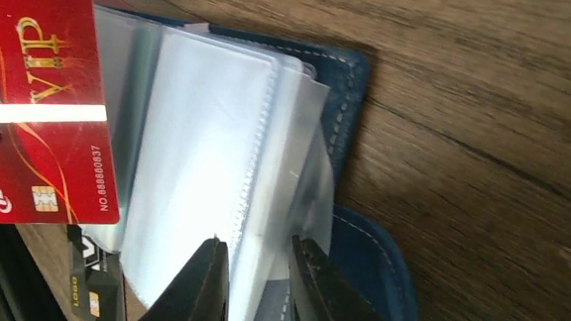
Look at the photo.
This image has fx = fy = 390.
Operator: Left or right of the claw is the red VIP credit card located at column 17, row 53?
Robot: Left.
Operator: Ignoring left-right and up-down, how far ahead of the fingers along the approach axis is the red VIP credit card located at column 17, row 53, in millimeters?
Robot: 52 millimetres.
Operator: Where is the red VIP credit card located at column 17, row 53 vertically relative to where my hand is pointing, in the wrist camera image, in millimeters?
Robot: Up 39 millimetres.
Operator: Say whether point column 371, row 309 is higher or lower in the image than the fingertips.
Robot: Lower.
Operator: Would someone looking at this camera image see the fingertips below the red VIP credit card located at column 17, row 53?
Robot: Yes.
